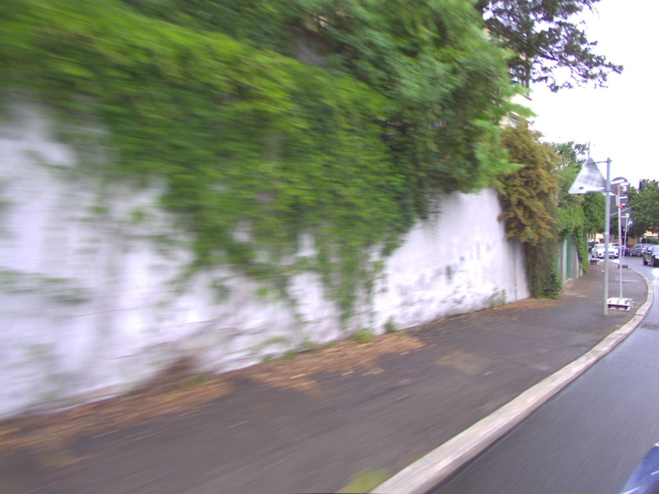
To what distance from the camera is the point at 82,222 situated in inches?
128

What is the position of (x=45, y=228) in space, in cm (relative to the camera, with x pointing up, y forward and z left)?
(13, 316, 216)

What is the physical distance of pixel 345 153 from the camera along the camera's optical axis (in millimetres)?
5195

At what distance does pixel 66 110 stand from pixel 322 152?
8.79ft

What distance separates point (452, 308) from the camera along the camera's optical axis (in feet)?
24.2

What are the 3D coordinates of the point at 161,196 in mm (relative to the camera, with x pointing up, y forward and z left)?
(445, 3764, 1528)

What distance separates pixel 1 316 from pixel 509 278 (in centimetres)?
920

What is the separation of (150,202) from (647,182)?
69.3 m

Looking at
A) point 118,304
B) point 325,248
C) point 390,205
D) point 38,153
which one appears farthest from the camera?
point 390,205

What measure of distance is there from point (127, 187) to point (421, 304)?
15.5 feet

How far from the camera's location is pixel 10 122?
9.81 feet

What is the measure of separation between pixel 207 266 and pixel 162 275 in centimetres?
45

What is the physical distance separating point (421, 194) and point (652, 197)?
6378 centimetres

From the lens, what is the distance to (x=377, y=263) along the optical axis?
582 centimetres

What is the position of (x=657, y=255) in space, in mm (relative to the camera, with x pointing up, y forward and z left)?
(-518, 27064, -22201)

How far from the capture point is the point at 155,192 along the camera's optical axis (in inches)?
148

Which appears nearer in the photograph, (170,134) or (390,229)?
(170,134)

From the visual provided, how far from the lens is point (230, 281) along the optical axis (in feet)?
13.9

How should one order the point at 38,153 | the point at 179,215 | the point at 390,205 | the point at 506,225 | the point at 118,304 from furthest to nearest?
the point at 506,225, the point at 390,205, the point at 179,215, the point at 118,304, the point at 38,153

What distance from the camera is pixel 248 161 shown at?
169 inches

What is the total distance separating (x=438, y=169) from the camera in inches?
268

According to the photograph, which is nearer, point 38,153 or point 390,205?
point 38,153

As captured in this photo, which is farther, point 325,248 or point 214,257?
point 325,248
